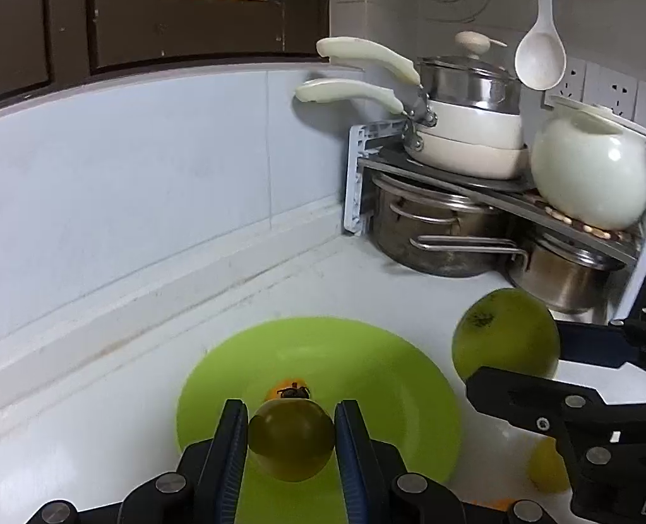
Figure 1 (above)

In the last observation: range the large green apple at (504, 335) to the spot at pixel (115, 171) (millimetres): 327
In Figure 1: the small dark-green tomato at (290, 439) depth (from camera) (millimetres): 106
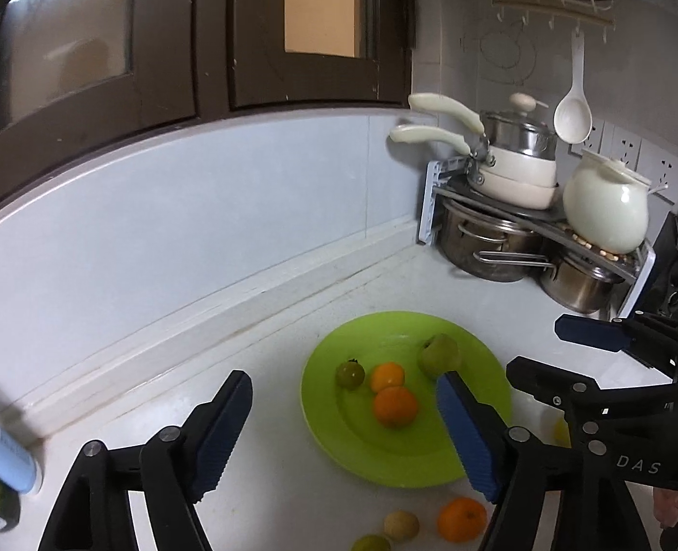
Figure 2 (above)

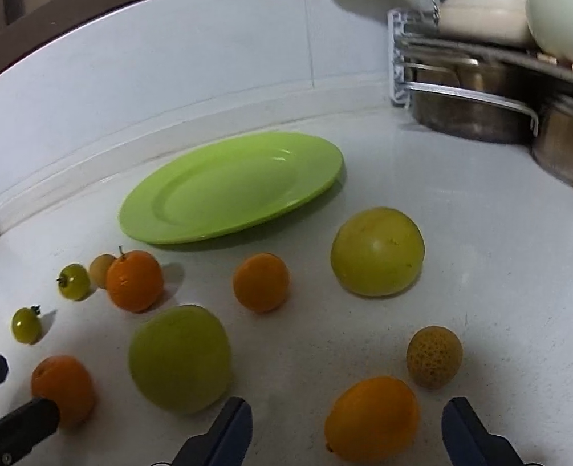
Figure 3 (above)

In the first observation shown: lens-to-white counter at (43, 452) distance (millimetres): 227
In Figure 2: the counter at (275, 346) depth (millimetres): 352
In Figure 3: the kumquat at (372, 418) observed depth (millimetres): 107
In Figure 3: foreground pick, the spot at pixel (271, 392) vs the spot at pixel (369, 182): spot at pixel (271, 392)
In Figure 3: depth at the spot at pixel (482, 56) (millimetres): 317
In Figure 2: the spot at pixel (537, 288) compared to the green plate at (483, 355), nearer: green plate at (483, 355)
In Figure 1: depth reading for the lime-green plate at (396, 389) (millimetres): 312
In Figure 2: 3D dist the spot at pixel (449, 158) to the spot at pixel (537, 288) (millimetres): 286
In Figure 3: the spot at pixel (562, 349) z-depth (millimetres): 136
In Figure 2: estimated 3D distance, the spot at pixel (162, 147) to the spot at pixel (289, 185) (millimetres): 161
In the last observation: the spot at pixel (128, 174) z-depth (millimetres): 484
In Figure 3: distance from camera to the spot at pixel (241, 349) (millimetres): 181
